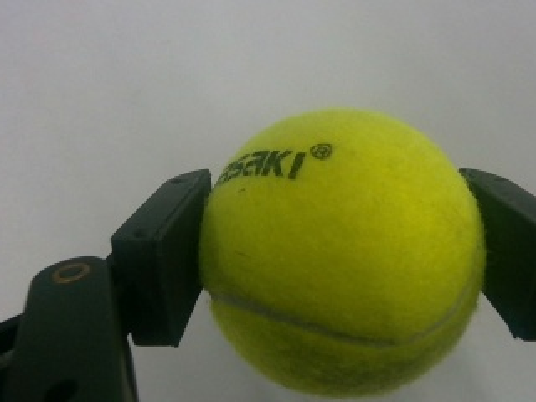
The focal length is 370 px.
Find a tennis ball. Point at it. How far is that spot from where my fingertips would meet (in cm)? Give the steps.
Where the fingertips would meet: at (336, 221), depth ≈ 11.2 cm
Tennis ball: at (344, 255), depth ≈ 6.6 cm
Forward = object depth - fingertip depth = 6.6 - 11.2 = -4.6 cm
Right of the fingertips ≈ -0.2 cm
Down from the fingertips ≈ 0.3 cm
Total distance = sqrt(forward^2 + right^2 + down^2) = sqrt((-4.6)^2 + (-0.2)^2 + 0.3^2) = 4.6 cm
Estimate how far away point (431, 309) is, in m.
0.067
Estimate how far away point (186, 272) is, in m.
0.081
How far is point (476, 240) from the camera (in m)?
0.075
